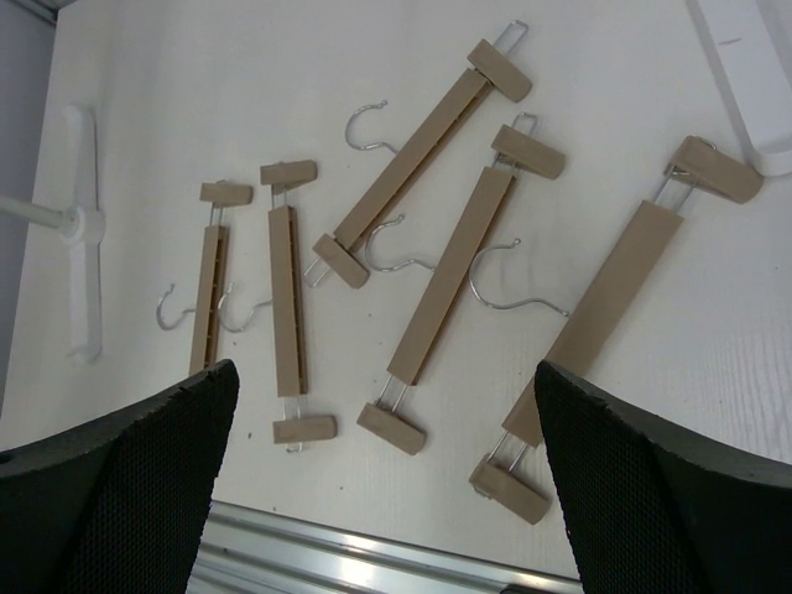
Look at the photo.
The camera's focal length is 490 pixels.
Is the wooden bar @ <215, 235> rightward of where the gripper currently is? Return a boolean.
false
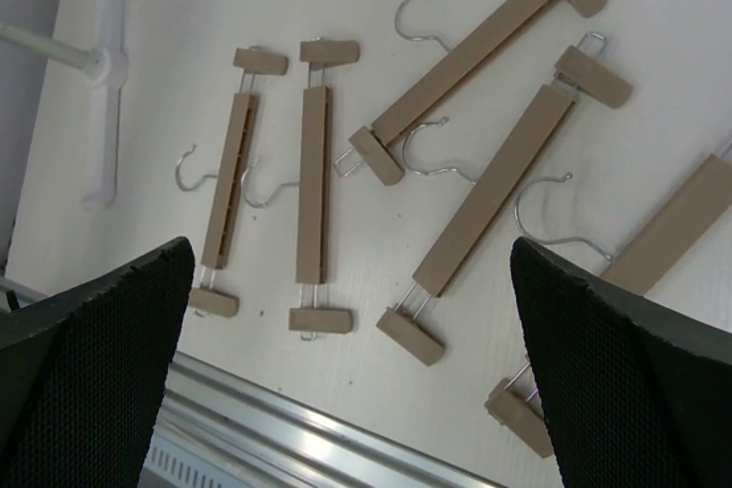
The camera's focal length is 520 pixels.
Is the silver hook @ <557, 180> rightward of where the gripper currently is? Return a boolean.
true
